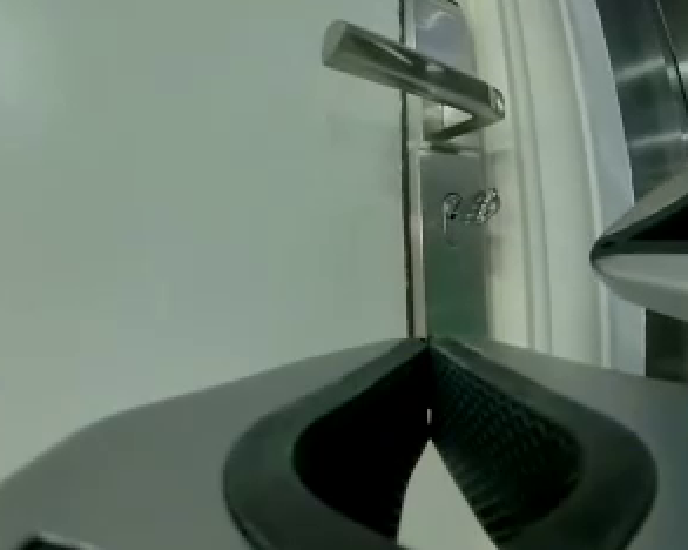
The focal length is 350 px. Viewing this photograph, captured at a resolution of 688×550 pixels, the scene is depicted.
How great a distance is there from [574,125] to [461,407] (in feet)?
0.965

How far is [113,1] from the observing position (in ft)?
0.467

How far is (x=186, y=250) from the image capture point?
0.178 metres

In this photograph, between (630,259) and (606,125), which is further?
(606,125)

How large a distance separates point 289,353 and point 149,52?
0.177 metres

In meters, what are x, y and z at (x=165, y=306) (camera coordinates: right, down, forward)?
(-0.087, 0.018, 0.176)

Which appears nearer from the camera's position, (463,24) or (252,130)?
(252,130)

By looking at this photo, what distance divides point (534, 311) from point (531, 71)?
21.2 cm

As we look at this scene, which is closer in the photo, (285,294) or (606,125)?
(285,294)

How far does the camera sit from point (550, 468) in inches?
2.59

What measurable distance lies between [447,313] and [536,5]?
30.9cm

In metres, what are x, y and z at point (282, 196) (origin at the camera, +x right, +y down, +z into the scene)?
(-0.035, -0.043, 0.198)

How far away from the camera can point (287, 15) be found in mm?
185

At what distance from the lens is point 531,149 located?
25.1 cm

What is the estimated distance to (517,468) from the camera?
7.7cm

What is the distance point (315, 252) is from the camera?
0.686ft

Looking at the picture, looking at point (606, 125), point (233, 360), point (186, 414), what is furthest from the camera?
point (606, 125)

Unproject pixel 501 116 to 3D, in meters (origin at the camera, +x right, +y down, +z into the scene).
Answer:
(0.100, -0.099, 0.195)

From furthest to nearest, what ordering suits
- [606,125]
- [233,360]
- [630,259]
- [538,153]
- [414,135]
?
[606,125] → [538,153] → [414,135] → [233,360] → [630,259]

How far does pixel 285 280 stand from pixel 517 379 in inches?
5.63

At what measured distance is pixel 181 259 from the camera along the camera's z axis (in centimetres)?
17.8

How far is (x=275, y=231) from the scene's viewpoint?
0.650ft

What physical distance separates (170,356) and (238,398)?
11.2 centimetres
